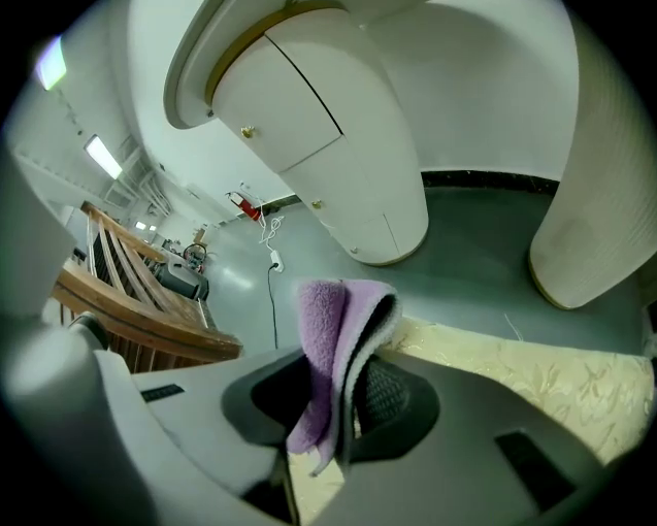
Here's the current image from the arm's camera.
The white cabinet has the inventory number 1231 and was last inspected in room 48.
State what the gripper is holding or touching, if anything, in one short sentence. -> The gripper is holding a folded purple and grey cloth.
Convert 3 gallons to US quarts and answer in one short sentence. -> Three US gallons equal 12 US quarts.
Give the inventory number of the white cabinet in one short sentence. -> The white cabinet's inventory number is 1231.
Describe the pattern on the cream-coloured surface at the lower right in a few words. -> Pale leafy or floral pattern
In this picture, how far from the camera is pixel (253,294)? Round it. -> 107 centimeters
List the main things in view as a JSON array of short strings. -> ["cloth", "gripper", "white cabinet", "power strip", "cable", "red fire extinguisher", "wooden slatted furniture", "ceiling lights", "patterned cream surface", "floor", "wall"]
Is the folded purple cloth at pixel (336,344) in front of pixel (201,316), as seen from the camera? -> yes
